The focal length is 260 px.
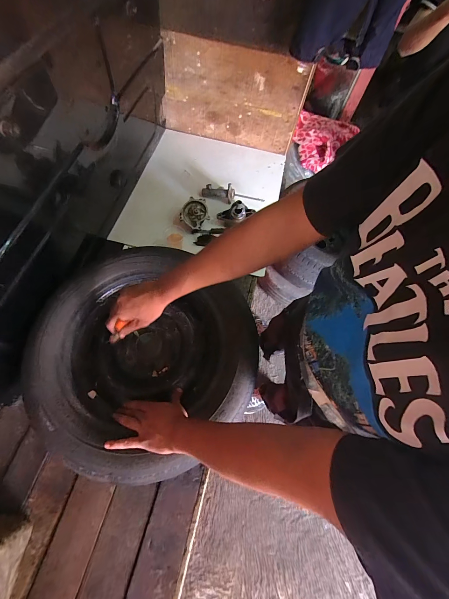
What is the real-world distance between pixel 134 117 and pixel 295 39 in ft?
2.190

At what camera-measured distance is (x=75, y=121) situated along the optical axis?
1162 mm

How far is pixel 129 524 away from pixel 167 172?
3.601ft

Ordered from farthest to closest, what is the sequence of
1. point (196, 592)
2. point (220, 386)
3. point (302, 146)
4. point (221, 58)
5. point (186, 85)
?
point (302, 146)
point (196, 592)
point (186, 85)
point (221, 58)
point (220, 386)

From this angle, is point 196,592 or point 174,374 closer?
point 174,374

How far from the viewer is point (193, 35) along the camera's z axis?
782mm

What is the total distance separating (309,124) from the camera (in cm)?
165.5

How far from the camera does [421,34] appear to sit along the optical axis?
805 mm

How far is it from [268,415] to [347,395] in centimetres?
116.7

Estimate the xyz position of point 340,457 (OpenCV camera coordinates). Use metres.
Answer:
(0.107, 0.141, 0.260)

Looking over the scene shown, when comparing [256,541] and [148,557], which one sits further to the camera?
[256,541]

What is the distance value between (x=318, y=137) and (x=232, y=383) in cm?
171.4

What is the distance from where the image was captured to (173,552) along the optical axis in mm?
642

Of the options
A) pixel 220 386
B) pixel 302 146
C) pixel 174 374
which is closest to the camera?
pixel 220 386

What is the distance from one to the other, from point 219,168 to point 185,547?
3.959 feet

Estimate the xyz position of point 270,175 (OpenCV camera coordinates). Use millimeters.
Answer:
(188, -523, 1051)

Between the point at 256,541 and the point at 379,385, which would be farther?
the point at 256,541

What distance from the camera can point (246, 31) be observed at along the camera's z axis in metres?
0.783

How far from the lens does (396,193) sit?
248 millimetres

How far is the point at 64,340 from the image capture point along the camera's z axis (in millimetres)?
614

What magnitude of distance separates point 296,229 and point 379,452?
0.868ft

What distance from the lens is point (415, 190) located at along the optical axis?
0.764 feet

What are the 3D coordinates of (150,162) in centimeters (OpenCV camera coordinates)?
(-29.9, -56.0, 100.4)
